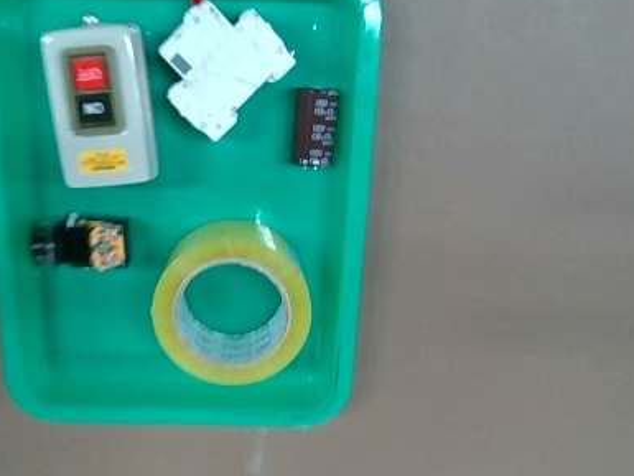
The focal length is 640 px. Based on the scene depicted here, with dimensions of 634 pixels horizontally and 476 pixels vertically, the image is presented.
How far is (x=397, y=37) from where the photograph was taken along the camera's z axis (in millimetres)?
446

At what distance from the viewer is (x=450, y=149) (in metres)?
0.472

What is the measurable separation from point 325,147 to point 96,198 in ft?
0.555

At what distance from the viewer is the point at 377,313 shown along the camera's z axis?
50.3cm

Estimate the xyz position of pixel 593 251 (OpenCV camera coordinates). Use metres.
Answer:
(0.206, 0.011, 0.507)

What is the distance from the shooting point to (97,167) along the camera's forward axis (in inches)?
15.66

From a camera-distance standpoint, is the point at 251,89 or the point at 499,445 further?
the point at 499,445

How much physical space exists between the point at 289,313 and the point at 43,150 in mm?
209

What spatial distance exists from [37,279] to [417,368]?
0.305 m

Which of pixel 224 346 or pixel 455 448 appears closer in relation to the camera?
pixel 224 346

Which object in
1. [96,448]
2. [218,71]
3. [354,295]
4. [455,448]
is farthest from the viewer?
[455,448]

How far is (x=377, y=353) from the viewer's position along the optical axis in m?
0.513

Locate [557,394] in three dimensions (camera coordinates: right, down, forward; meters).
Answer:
(0.195, 0.129, 0.541)

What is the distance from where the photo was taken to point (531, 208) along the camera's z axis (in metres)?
0.492

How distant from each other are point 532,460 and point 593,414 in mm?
63

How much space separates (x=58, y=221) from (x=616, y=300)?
0.429 metres

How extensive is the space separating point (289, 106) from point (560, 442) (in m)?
0.362

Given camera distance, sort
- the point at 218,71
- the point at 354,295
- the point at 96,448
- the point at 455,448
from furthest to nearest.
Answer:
the point at 455,448
the point at 96,448
the point at 354,295
the point at 218,71

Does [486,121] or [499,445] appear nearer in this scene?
[486,121]

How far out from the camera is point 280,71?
0.409 metres

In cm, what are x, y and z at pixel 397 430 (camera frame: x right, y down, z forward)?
(6.6, 16.1, 53.5)

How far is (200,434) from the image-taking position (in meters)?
0.517

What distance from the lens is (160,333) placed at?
0.436 meters
